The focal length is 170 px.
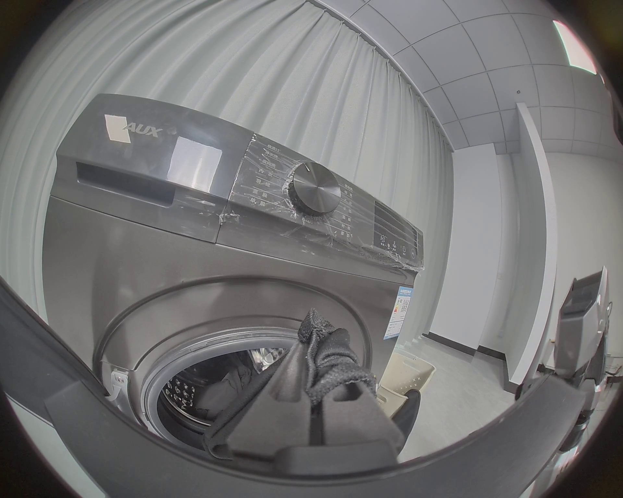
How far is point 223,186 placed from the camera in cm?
13.3

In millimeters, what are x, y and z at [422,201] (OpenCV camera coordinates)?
(1038, -436, 1378)

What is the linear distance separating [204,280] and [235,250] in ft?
0.14

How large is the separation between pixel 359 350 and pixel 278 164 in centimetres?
31.7

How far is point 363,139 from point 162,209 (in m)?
1.16

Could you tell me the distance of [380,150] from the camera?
103.1 centimetres

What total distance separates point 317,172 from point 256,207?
3.06 inches

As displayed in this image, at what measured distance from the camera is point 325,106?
31.18 inches

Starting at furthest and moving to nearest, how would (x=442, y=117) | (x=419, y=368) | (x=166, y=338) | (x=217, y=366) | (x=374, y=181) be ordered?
(x=442, y=117), (x=374, y=181), (x=419, y=368), (x=217, y=366), (x=166, y=338)

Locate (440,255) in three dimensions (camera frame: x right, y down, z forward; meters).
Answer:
(1.578, 0.096, 1.756)

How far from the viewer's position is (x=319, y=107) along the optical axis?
30.39 inches

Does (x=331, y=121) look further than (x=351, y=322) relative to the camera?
Yes

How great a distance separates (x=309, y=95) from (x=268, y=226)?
100.3cm

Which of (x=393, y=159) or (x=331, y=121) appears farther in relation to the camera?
(x=393, y=159)

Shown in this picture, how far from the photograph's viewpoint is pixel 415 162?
130.6cm

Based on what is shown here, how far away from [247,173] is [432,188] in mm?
2025

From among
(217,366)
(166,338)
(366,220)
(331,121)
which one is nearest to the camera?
(166,338)

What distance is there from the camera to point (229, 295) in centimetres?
16.2

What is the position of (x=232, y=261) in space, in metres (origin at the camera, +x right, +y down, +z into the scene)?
(-0.075, 0.012, 0.151)

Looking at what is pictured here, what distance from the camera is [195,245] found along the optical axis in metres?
0.13

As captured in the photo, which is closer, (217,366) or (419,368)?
(217,366)

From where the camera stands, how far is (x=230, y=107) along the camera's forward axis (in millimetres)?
555

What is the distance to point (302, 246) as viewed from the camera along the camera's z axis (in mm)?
184
